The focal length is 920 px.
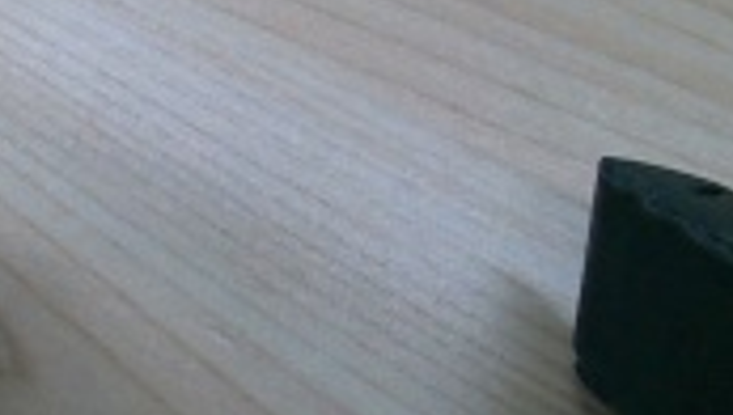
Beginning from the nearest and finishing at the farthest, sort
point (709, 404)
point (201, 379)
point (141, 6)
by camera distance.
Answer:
point (709, 404) → point (201, 379) → point (141, 6)

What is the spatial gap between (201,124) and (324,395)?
37mm

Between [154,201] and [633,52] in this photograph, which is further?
[633,52]

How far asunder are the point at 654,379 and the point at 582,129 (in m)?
0.047

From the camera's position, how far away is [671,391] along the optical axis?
83 millimetres

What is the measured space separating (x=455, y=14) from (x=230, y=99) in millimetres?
34

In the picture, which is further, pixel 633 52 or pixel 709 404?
pixel 633 52

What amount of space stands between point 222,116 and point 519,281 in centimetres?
4.1

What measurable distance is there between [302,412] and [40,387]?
0.095ft

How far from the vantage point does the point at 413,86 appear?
0.407 feet

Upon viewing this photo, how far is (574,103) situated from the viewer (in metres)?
0.127

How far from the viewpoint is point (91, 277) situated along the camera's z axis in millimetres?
104

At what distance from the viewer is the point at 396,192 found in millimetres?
116

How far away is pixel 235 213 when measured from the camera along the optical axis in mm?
111

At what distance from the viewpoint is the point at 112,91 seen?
11.6cm

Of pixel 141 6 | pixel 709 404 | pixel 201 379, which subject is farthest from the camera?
pixel 141 6

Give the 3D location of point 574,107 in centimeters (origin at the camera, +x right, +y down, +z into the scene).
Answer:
(2.6, -1.3, 12.7)

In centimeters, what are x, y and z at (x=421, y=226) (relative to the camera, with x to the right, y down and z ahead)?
(0.6, 0.2, 11.5)

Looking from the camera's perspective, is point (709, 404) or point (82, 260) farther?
point (82, 260)

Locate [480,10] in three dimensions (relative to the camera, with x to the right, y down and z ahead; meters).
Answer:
(0.015, -0.027, 0.131)

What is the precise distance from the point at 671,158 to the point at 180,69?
6.3cm

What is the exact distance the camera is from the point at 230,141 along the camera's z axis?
11.6 cm

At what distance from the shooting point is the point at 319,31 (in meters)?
0.126
